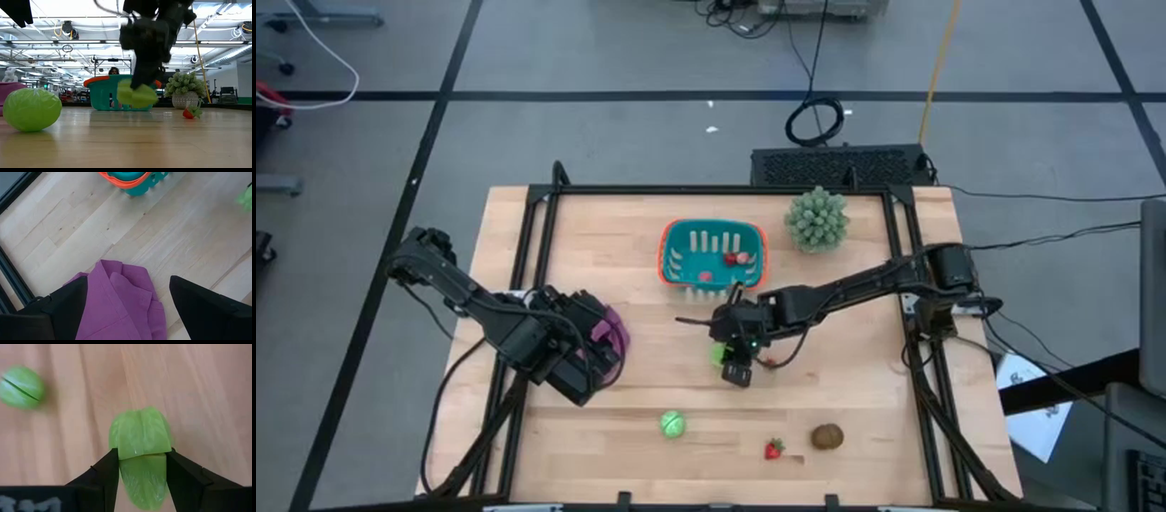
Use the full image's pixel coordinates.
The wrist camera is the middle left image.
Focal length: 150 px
[INFO] axial distance tip to the purple cloth at pixel column 124, row 300: 103 mm.
